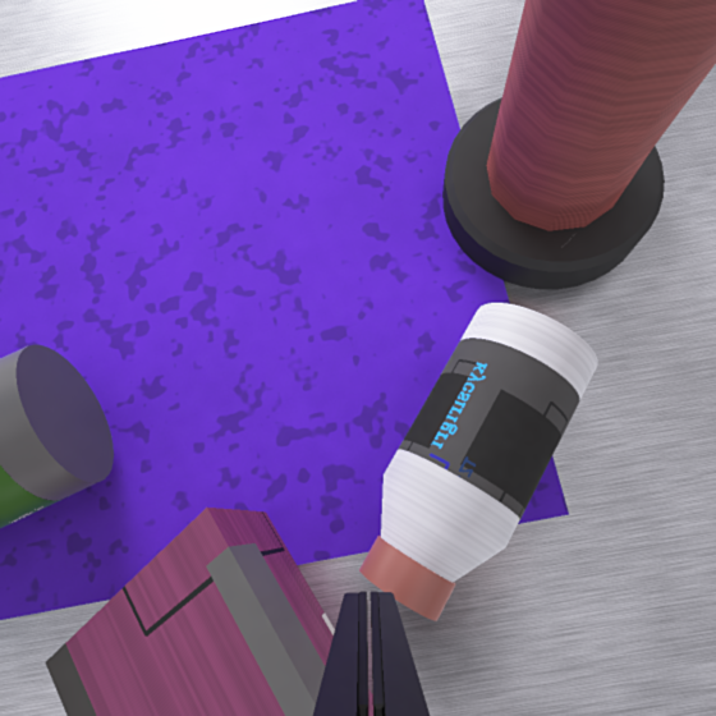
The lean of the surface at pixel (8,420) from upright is 78°.
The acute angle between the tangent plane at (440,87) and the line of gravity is 89°.
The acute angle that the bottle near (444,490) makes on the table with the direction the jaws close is 58°.
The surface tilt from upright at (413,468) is 50°.
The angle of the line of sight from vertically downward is 17°.
